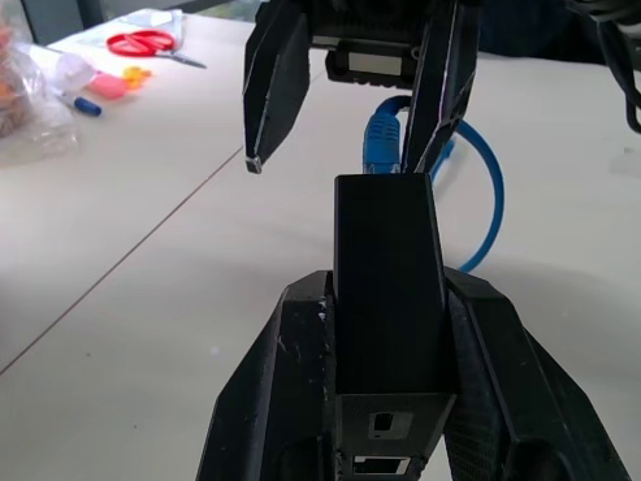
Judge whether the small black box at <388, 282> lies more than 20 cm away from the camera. nope
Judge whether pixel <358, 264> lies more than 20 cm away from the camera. nope
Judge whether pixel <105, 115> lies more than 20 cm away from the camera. yep
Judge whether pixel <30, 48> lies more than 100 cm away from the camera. nope
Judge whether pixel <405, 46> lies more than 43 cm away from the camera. nope
